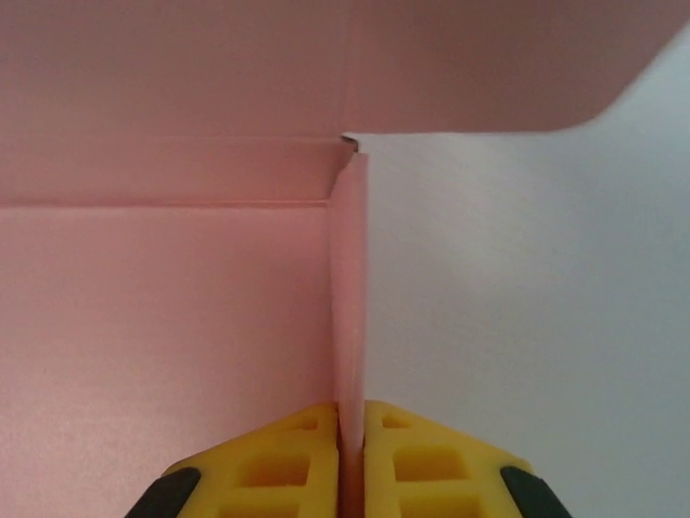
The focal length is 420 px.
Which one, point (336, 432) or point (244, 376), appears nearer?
point (336, 432)

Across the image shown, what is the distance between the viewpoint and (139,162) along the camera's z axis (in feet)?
0.34

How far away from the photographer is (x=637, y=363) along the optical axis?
0.380ft

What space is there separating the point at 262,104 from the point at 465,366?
0.09 metres

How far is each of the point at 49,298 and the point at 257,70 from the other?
0.08 m

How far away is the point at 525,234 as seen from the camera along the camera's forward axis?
0.12 m

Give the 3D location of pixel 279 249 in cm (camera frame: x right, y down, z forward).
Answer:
(-1.7, -0.2, 11.0)

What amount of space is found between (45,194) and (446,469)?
111mm

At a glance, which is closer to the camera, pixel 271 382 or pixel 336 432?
pixel 336 432

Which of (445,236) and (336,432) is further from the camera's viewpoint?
(445,236)

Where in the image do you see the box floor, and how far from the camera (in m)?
[161,335], 0.103 m

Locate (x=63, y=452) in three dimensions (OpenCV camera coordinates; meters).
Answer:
(-0.066, 0.045, 0.097)

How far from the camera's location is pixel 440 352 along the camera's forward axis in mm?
111

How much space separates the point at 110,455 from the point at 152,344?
2.7cm

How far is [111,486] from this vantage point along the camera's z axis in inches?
3.85

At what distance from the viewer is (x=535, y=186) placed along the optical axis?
4.66 inches

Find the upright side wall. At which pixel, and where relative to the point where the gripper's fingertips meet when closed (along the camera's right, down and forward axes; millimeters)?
[349, 313], offset (0, -22, 13)

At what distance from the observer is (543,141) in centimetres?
12.0

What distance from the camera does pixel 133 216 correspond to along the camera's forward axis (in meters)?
0.11
